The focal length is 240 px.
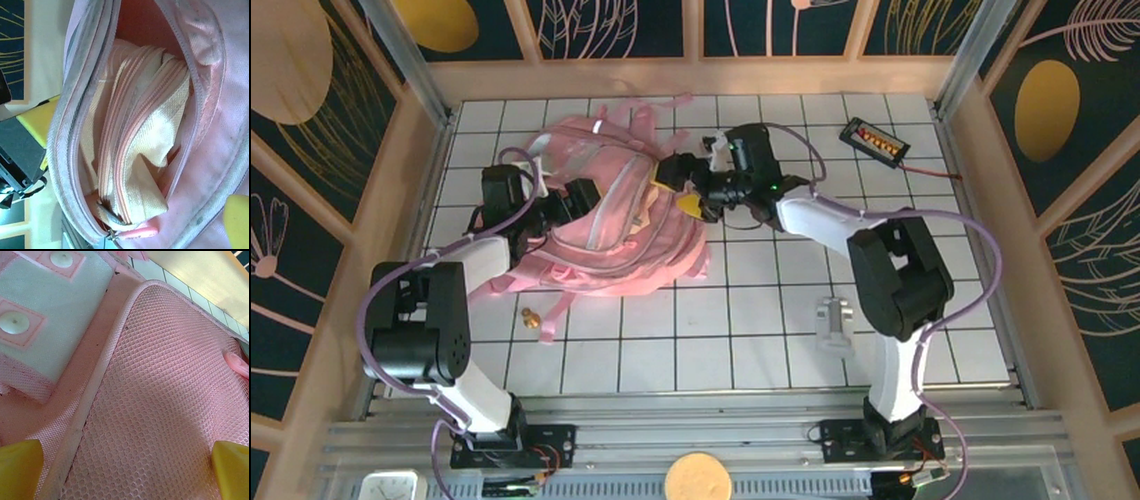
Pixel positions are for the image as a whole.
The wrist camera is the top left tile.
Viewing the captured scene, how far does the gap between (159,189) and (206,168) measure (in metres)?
0.032

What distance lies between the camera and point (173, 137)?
137 mm

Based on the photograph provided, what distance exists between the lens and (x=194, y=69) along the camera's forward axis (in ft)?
0.398

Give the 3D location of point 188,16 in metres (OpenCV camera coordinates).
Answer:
(0.032, -0.054, 0.123)

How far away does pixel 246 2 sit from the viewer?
111 millimetres

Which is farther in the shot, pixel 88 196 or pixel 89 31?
pixel 88 196

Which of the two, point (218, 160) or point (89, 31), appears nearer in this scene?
point (89, 31)

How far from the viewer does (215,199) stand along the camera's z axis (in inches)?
5.59

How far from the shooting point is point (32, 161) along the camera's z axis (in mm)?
194

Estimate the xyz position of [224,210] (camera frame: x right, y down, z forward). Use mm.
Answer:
(39, 33, 98)

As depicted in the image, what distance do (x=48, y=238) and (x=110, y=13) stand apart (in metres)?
0.767

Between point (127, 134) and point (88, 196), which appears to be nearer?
point (127, 134)

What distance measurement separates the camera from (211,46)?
0.404 ft

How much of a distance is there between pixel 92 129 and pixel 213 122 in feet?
0.225

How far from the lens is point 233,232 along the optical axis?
9.2cm

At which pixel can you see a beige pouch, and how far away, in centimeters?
[140,137], 13.0 centimeters

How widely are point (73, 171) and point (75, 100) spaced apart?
0.038m

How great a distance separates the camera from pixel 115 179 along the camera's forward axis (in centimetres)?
14.0
